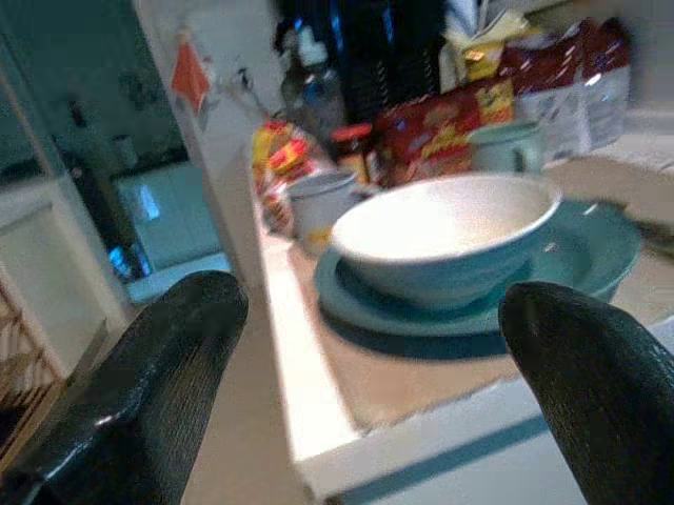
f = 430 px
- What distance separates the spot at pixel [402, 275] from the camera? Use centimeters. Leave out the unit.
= 26
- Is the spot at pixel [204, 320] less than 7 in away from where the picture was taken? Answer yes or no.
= Yes.
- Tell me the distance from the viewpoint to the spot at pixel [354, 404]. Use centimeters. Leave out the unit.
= 25
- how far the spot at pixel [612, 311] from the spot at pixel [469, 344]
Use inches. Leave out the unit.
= 8
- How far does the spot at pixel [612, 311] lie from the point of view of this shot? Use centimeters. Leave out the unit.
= 8
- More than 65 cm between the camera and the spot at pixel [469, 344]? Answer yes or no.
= No.
